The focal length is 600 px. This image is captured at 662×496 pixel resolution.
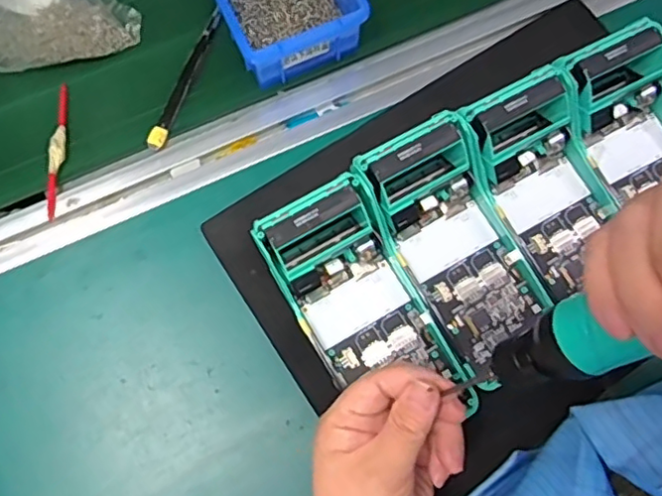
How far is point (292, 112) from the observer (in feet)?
1.559

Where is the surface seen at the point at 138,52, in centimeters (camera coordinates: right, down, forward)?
(-15.5, -15.8, 48.6)

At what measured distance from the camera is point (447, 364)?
39.4 centimetres

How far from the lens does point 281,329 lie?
0.417 m

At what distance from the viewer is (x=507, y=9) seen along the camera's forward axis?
49.7 centimetres

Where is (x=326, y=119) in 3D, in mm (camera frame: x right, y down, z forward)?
(-4, -102, 479)

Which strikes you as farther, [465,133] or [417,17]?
[417,17]

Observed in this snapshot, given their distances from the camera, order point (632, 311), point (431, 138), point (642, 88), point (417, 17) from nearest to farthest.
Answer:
1. point (632, 311)
2. point (431, 138)
3. point (642, 88)
4. point (417, 17)

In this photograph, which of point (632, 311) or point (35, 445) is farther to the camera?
point (35, 445)

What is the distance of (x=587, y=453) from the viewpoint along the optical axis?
0.306 meters

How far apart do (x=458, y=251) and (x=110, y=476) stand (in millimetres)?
278

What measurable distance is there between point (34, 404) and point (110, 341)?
0.064m

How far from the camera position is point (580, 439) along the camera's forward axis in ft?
1.033

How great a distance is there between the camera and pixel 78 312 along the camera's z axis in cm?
42.6

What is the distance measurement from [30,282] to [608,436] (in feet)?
1.263

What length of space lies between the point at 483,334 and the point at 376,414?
0.123 metres

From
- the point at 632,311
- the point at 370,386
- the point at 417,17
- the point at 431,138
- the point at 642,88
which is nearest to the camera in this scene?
the point at 632,311

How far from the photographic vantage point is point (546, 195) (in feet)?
1.412

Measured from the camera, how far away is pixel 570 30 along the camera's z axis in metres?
0.486

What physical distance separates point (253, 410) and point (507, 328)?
179 millimetres

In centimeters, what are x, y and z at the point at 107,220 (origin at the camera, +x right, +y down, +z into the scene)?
(-16.5, -2.0, 44.7)

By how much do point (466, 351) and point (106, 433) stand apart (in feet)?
0.809

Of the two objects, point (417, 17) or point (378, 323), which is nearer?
point (378, 323)
